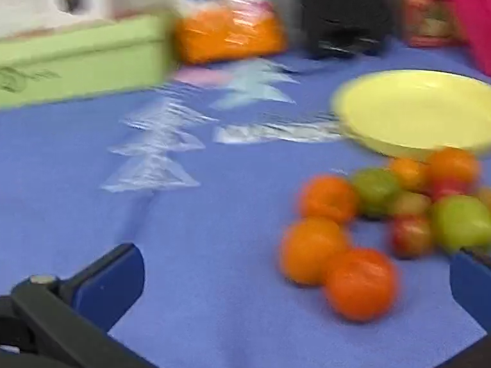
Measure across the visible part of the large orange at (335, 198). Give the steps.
Real size ~ 4.2 cm
Edge pixels: (300, 192), (358, 203)
Size in the image = sqrt((358 - 300)**2 + (203 - 192)**2) = 59 px
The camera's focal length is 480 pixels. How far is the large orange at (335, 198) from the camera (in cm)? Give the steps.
Distance from the camera = focal length * real size / size in the image = 480 * 4.2 / 59 = 34.2 cm
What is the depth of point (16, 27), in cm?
69.7
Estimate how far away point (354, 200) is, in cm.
33.8
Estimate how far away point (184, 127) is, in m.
0.50
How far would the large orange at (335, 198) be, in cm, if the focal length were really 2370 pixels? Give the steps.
Distance from the camera = focal length * real size / size in the image = 2370 * 4.2 / 59 = 168.7 cm
